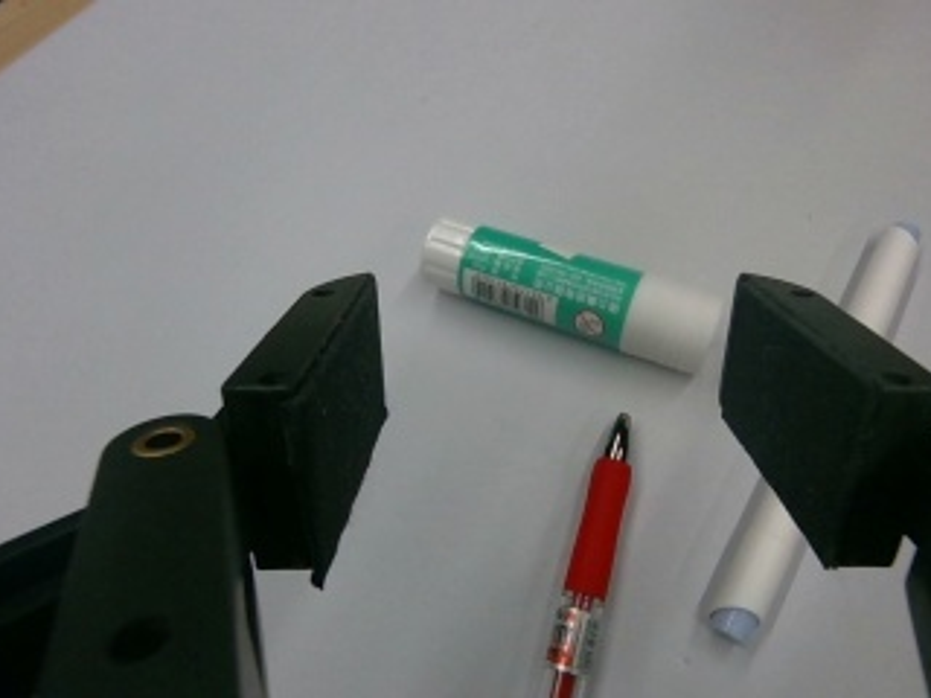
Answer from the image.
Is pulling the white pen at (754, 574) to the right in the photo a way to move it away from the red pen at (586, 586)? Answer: yes
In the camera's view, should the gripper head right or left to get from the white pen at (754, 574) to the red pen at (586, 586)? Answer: left
